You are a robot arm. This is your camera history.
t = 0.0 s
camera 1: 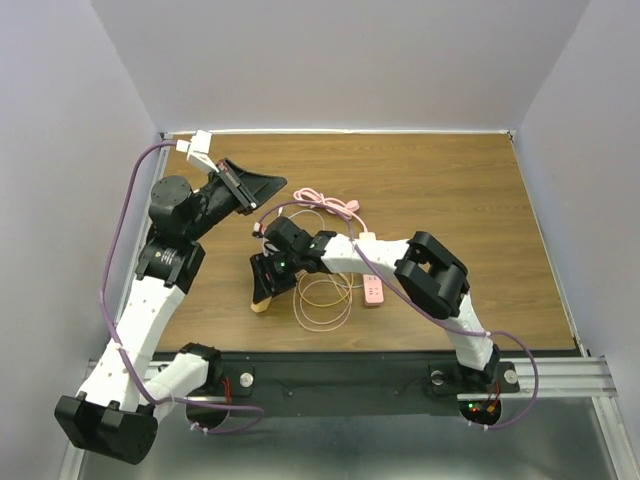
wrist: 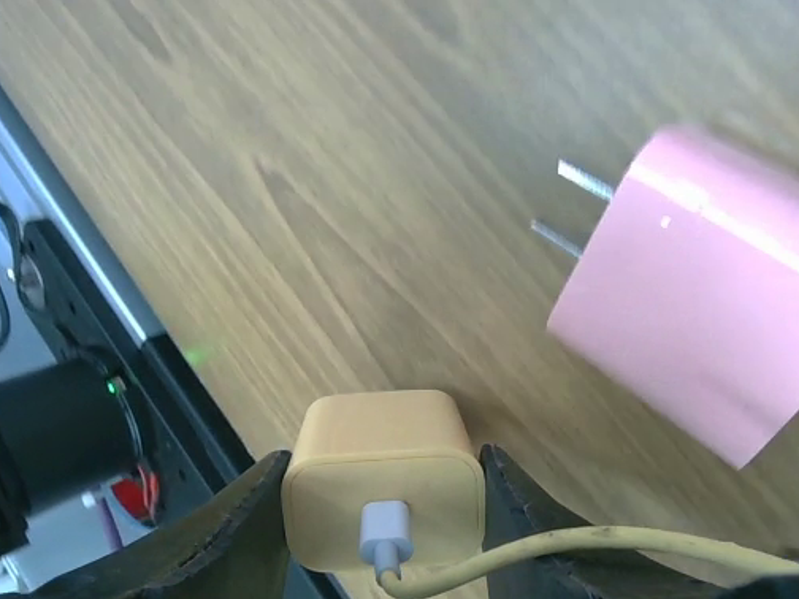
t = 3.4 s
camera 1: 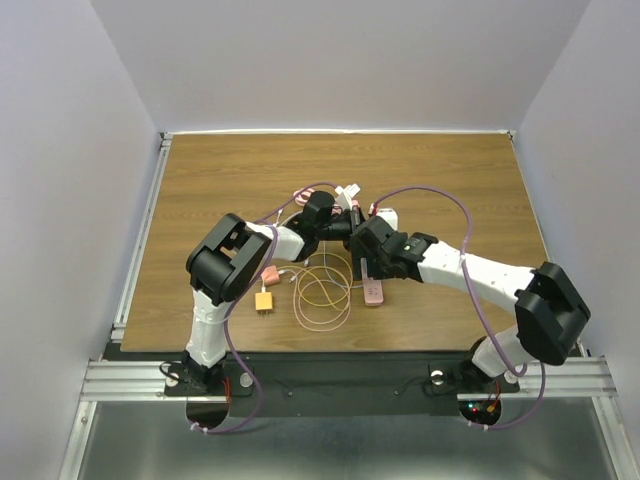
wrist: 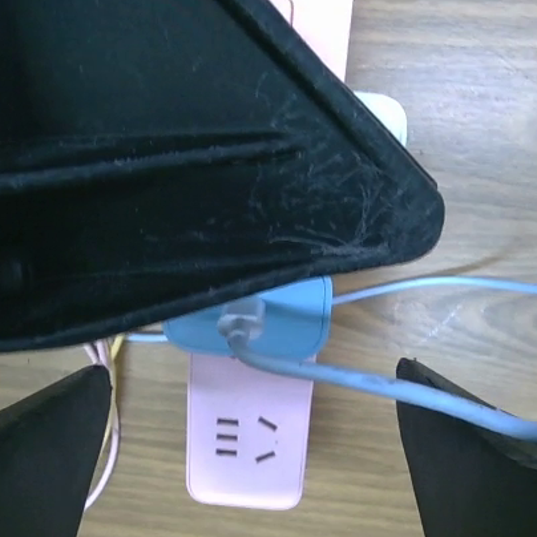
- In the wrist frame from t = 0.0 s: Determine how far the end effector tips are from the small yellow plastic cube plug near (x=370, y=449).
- The gap from the gripper tips to the small yellow plastic cube plug near (x=370, y=449) is around 1.8 centimeters.
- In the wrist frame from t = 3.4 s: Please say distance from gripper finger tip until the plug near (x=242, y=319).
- The distance separating the plug near (x=242, y=319) from the fingertips is 3.5 centimeters.
